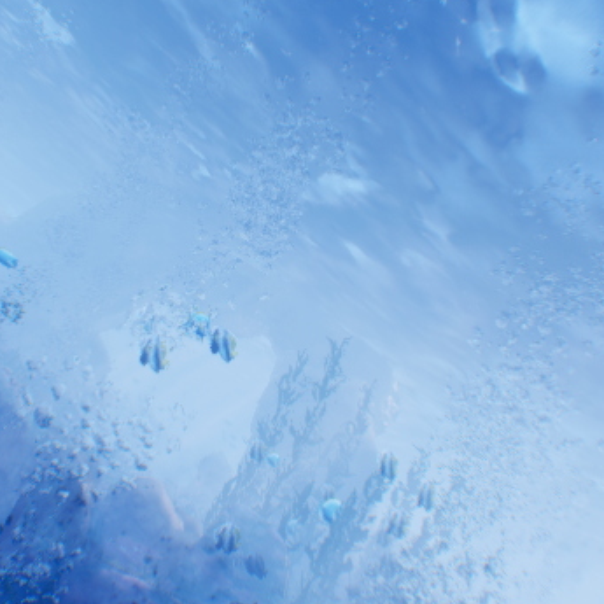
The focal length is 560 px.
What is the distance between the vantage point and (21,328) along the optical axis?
30225 mm

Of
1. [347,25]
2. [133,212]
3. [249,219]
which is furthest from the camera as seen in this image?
[133,212]

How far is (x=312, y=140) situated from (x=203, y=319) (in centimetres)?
930

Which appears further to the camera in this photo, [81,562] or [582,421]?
[582,421]

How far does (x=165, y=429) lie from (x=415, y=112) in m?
40.4

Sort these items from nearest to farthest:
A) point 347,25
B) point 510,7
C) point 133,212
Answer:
1. point 510,7
2. point 347,25
3. point 133,212

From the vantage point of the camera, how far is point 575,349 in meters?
21.0

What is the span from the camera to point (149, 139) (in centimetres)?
2352

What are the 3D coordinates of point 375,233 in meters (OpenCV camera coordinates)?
(2.58, -2.60, 20.79)

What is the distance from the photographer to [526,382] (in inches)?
1020

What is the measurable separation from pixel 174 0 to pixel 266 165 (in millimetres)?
6939

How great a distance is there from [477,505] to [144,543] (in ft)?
180

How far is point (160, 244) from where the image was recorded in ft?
108

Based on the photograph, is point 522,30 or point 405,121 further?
point 405,121

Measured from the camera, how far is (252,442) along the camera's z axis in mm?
12364

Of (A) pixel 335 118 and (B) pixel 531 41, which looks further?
(A) pixel 335 118

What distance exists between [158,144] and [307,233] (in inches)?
299

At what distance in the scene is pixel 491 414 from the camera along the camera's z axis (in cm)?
3240

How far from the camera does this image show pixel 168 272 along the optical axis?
3279 cm

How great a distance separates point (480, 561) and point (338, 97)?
11.2m

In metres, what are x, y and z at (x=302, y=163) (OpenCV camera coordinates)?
(-0.08, -4.82, 18.98)

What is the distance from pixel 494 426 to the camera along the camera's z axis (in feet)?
112

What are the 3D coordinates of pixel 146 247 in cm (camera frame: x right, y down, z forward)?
(-937, -332, 3230)
